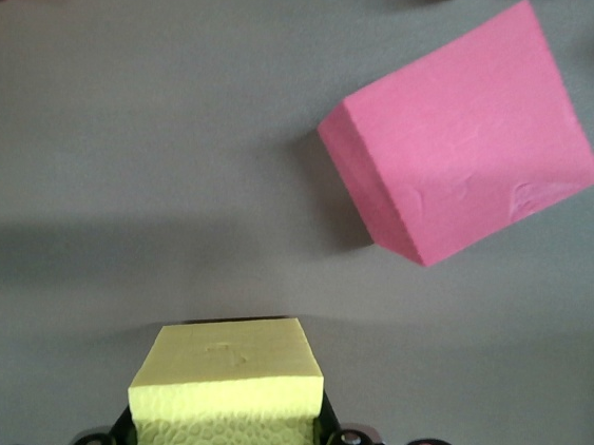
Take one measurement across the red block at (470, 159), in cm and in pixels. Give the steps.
True size: about 5.8 cm
Edge pixels: (419, 59), (505, 227)
Size in pixels = sqrt((505 - 419)^2 + (227 - 59)^2) = 189 px
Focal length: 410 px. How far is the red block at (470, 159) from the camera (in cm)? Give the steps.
Depth = focal length * true size / size in pixels = 410 * 5.8 / 189 = 12.6 cm
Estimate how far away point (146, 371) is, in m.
0.13
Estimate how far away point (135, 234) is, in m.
0.19
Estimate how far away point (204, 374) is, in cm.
13.0
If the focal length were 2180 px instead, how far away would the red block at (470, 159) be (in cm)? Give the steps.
Depth = focal length * true size / size in pixels = 2180 * 5.8 / 189 = 66.9 cm
